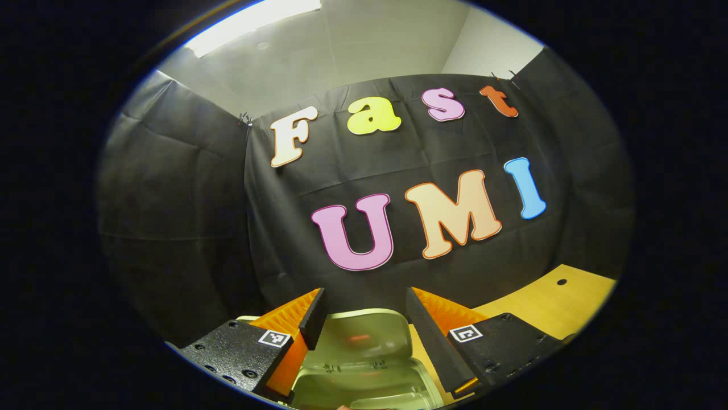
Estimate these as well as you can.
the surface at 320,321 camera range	10.4 centimetres
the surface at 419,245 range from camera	57.5 centimetres
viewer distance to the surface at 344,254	60.9 centimetres
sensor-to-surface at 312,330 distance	8.5 centimetres
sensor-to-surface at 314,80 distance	96.9 centimetres
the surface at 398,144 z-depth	64.2 centimetres
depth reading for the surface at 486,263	52.3 centimetres
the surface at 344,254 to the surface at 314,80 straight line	132.5 centimetres
